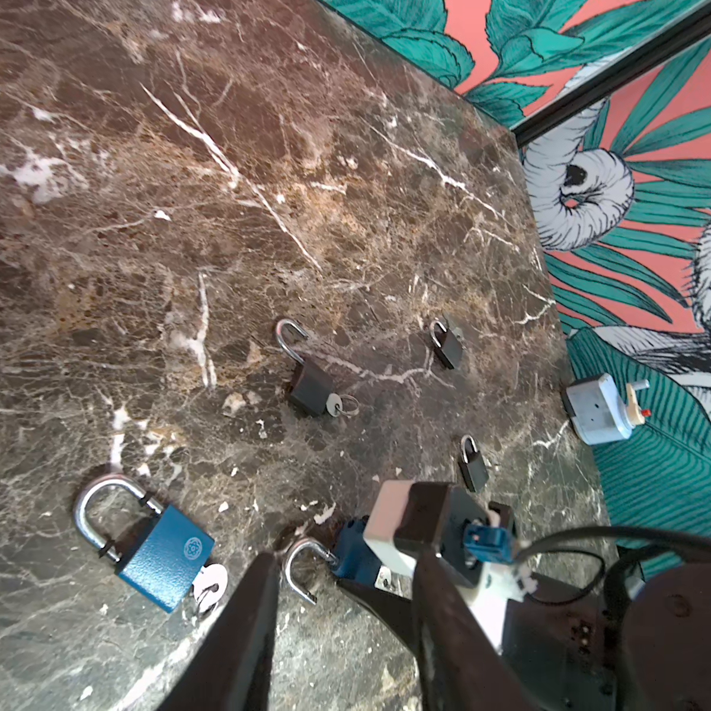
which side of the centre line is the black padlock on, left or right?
right
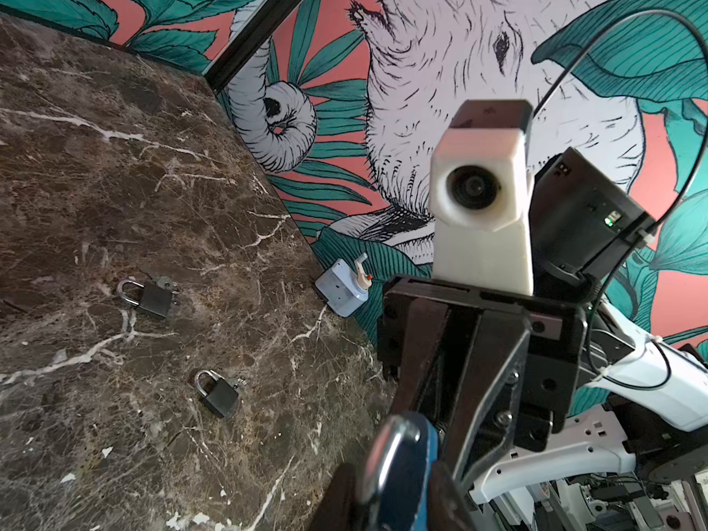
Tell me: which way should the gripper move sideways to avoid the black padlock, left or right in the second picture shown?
right
